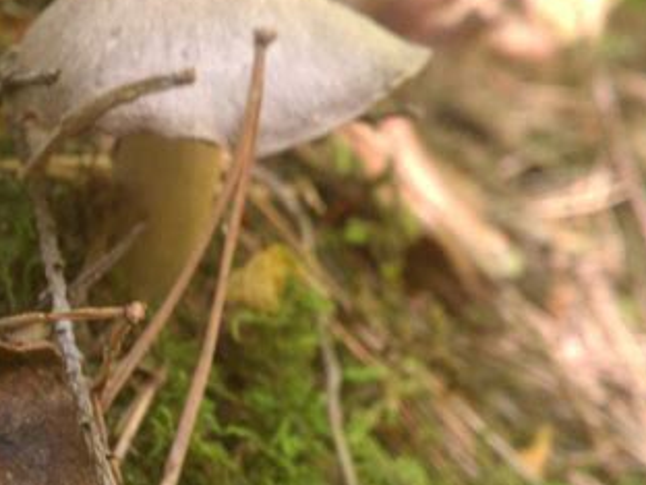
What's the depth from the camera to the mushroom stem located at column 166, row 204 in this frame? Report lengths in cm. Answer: About 24.5 cm
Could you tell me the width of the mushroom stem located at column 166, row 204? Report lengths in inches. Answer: About 0.6 in
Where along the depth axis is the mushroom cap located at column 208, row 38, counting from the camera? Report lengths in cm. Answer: About 22.0 cm
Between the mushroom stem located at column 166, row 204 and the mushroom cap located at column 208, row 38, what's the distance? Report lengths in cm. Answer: About 3.6 cm
